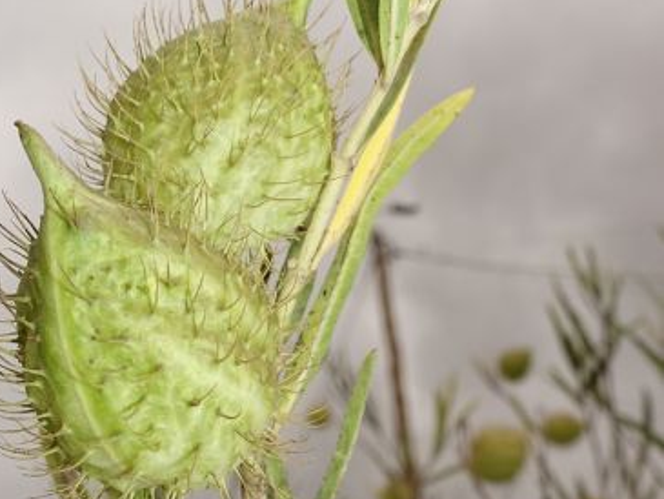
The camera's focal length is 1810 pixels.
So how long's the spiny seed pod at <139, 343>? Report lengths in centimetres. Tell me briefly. 6.0 centimeters end to end.
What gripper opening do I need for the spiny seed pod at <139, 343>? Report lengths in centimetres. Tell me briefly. It measures about 3.7 centimeters.
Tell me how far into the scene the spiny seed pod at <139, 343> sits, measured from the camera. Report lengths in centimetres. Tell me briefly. 26.2 centimeters or so.
